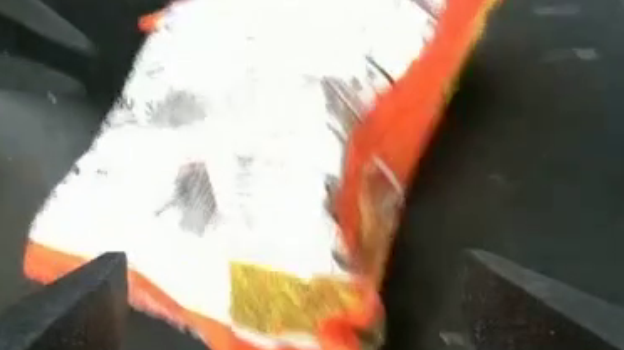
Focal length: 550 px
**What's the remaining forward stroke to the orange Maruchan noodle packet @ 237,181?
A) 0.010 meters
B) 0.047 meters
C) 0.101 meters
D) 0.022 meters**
D

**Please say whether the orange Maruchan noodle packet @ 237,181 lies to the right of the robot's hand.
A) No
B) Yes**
A

